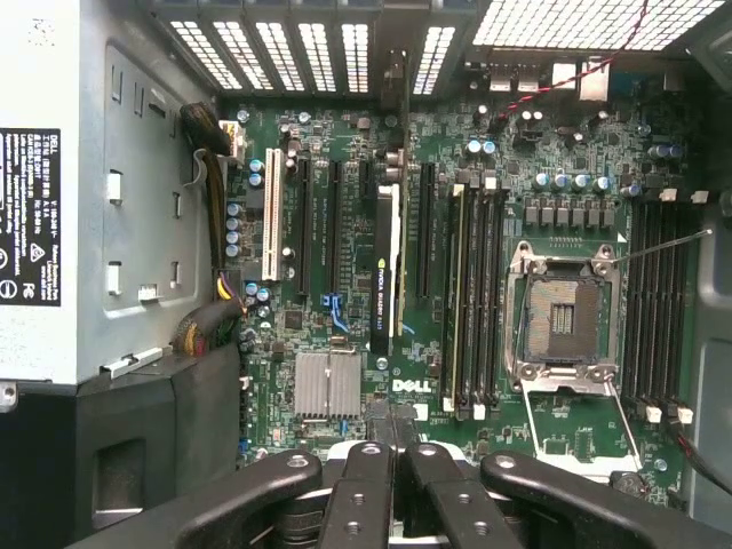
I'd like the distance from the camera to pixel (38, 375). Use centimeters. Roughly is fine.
Roughly 16 centimeters

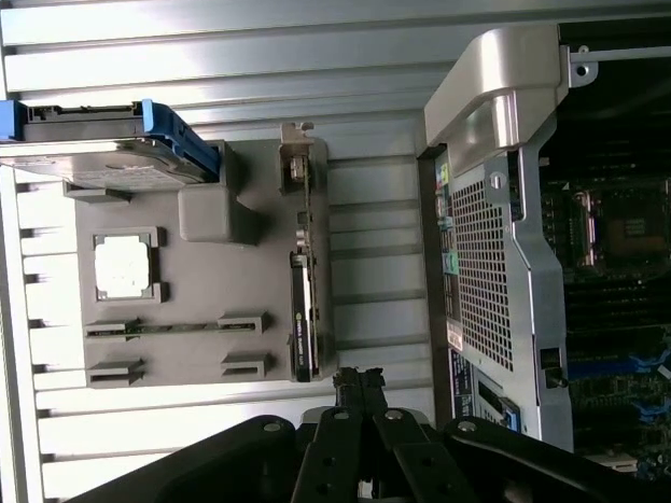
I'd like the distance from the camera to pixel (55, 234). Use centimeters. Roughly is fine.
Roughly 37 centimeters

